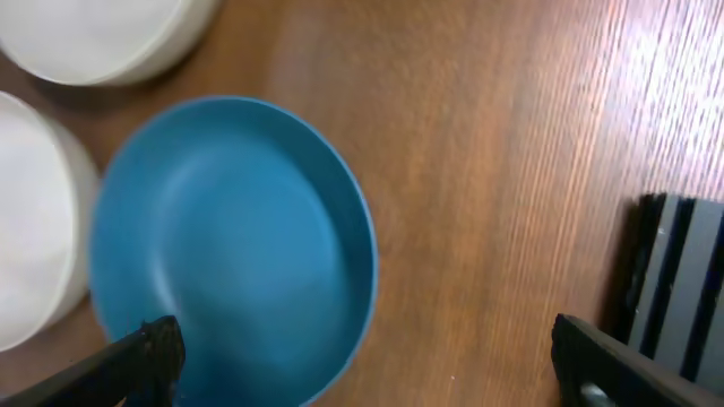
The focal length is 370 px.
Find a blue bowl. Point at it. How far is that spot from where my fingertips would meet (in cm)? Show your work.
Where the fingertips would meet: at (357, 336), depth ≈ 9.5 cm
Blue bowl: at (232, 241), depth ≈ 27.2 cm
Ahead = object depth − fingertip depth = 27.2 − 9.5 = 17.7 cm
Right of the fingertips ≈ -9.4 cm
Down from the fingertips ≈ -0.6 cm
Distance = √(ahead² + right² + down²) = √(17.7² + (-9.4)² + (-0.6)²) = 20.1 cm
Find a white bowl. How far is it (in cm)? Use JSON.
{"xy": [84, 43], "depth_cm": 30.3}
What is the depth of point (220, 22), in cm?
28.4
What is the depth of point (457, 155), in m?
0.240
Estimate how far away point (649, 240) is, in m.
0.203
